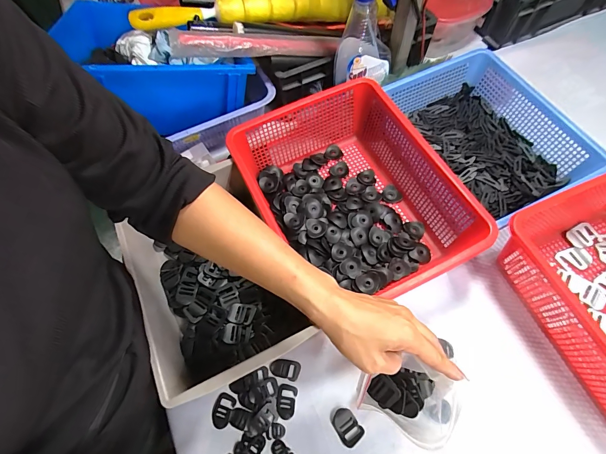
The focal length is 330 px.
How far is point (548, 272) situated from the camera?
1.353 feet

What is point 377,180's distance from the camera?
59.4 cm

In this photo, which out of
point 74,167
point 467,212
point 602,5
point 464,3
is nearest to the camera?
point 74,167

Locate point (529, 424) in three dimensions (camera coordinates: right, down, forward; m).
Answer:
(0.300, 0.261, 0.433)

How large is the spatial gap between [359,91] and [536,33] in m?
0.557

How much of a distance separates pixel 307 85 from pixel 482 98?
34.0 centimetres

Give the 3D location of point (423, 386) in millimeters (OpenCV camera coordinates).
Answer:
(148, 196, 401)

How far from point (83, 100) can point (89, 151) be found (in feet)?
0.116

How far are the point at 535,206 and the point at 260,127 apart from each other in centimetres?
42.1

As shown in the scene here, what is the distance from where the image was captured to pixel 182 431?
448mm

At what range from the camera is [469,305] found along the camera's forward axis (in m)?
0.496

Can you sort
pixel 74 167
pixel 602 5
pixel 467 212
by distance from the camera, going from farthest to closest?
pixel 602 5
pixel 467 212
pixel 74 167

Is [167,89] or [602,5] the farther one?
[602,5]

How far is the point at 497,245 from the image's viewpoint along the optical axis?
21.01 inches

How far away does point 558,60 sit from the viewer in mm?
735

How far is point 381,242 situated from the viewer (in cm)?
53.4

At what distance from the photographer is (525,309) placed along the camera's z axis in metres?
0.491

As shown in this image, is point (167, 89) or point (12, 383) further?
point (167, 89)

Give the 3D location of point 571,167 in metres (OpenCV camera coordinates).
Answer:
(0.438, -0.097, 0.534)

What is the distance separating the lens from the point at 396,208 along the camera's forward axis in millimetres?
569

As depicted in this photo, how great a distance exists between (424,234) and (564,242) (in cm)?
22.9

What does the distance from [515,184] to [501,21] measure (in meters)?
0.427

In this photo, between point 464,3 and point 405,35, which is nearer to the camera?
point 405,35
